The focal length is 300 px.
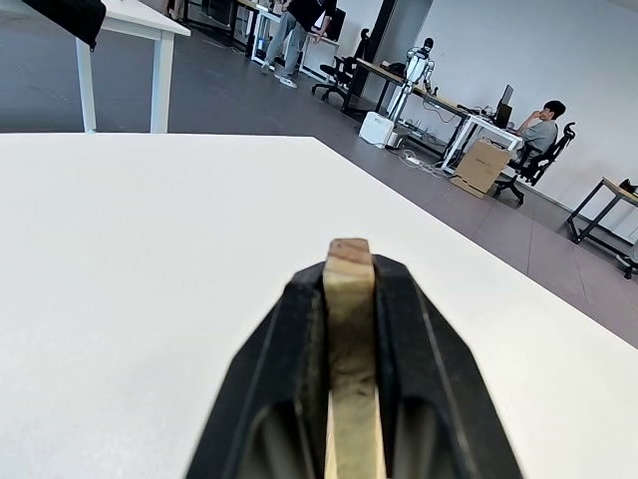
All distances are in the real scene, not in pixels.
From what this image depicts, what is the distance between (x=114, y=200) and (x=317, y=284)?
0.997 feet

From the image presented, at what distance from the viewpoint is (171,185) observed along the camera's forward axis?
1.123 ft

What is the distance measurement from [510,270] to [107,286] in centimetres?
54.7

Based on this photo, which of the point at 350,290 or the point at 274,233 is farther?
the point at 274,233

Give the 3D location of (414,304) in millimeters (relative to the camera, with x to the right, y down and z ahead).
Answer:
(17, 11, 66)

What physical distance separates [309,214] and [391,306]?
0.360 m

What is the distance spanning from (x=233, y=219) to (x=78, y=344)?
188 millimetres

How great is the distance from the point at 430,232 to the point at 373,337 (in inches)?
18.83

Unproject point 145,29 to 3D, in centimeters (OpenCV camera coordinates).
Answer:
(-56.8, -66.3, 88.3)

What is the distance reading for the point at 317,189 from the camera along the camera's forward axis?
48.8 centimetres

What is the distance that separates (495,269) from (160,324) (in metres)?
0.479

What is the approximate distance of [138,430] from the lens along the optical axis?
158 millimetres

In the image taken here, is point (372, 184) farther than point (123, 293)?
Yes

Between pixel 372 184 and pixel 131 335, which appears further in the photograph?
pixel 372 184

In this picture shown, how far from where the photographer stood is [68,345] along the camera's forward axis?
0.581 feet

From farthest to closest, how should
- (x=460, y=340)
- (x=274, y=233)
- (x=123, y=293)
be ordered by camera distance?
1. (x=274, y=233)
2. (x=123, y=293)
3. (x=460, y=340)

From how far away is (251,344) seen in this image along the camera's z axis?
6.2 centimetres

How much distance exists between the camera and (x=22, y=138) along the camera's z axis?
307mm

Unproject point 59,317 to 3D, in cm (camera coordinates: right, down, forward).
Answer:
(-17.4, 3.9, 18.8)

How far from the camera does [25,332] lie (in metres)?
0.174

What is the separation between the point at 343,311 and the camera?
0.241ft

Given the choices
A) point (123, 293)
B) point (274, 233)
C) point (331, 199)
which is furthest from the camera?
point (331, 199)

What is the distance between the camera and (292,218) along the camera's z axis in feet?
1.271
